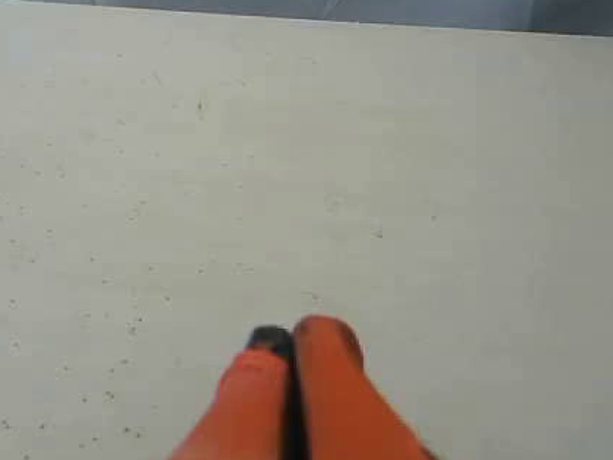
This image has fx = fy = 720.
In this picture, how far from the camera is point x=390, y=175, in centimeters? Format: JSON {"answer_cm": 46.5}
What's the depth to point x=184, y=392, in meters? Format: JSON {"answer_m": 0.323}
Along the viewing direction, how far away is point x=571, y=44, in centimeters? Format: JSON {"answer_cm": 64.5}
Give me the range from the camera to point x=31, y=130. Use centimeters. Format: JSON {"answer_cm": 48.0}
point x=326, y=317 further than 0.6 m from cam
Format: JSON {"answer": false}
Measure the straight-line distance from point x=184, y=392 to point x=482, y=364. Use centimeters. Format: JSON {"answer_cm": 13.9}
